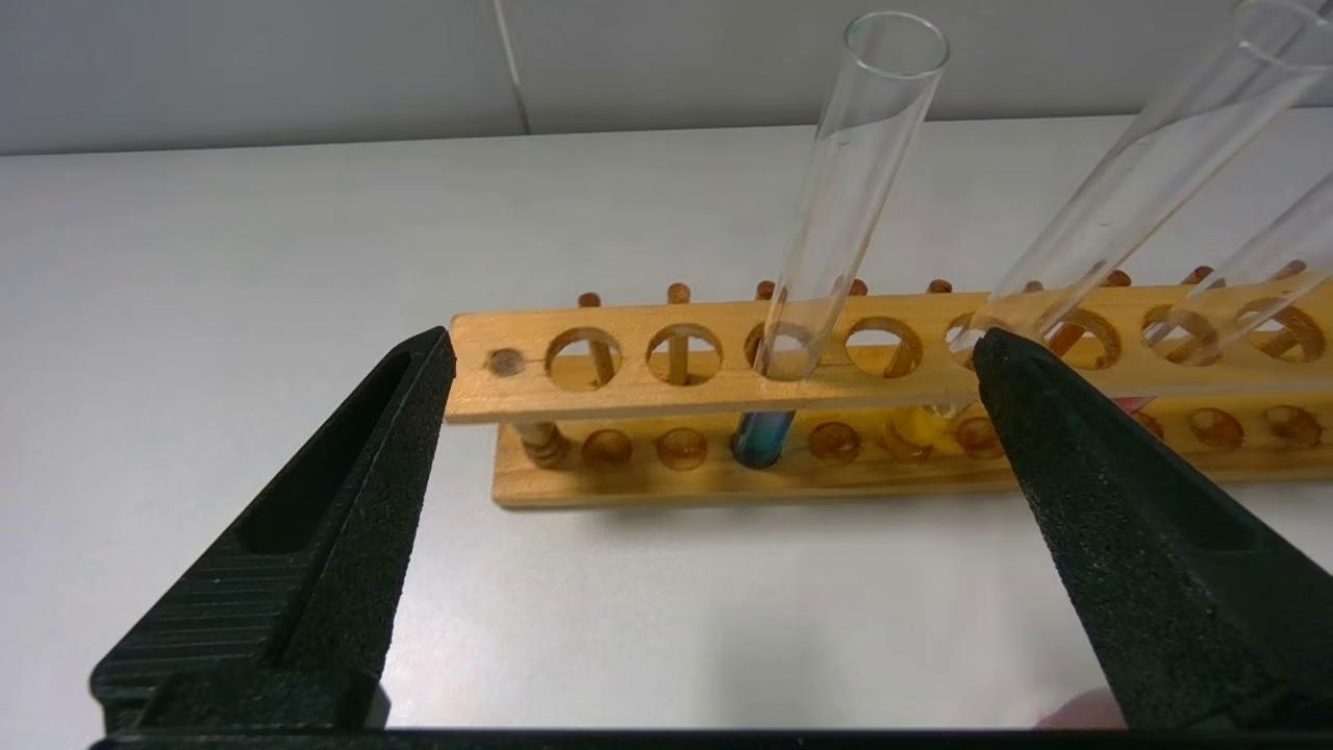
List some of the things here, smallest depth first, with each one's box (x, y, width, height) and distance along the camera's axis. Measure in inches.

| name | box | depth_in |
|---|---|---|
| clear glass test tube | [951, 0, 382, 355] | 4.3 |
| clear glass test tube | [733, 11, 217, 457] | 4.8 |
| wooden test tube rack | [445, 285, 888, 223] | 7.6 |

